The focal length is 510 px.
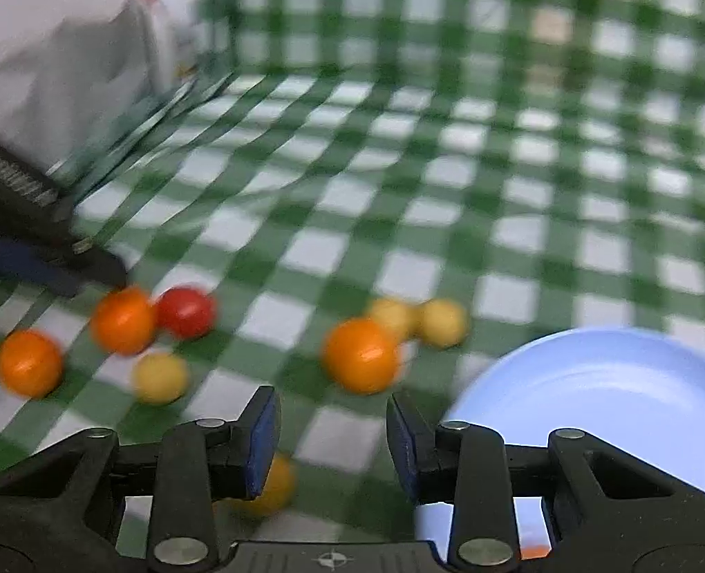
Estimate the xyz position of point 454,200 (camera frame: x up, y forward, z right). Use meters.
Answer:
(0.061, 0.359, 0.072)

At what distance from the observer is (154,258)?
1.042 ft

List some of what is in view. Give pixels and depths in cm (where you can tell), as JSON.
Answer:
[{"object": "yellowish fruit", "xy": [274, 488]}, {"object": "red fruit", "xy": [187, 312], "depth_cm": 26.6}]

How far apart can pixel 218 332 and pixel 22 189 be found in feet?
0.507

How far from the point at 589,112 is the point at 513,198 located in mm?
170

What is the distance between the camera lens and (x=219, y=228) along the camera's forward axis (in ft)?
1.105

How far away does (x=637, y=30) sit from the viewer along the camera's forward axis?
381mm

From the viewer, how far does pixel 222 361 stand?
10.58 inches

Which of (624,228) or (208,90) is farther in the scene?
(208,90)

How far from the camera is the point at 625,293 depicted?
0.293m

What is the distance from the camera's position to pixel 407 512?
20.7 centimetres

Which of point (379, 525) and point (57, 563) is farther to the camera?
point (379, 525)

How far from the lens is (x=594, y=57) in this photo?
0.411 metres

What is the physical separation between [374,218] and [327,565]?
0.300 metres

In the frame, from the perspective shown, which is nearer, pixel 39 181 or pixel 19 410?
pixel 39 181

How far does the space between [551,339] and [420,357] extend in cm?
7.1

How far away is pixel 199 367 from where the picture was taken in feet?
0.870

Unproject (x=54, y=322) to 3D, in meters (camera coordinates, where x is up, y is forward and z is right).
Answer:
(-0.022, 0.278, -0.182)
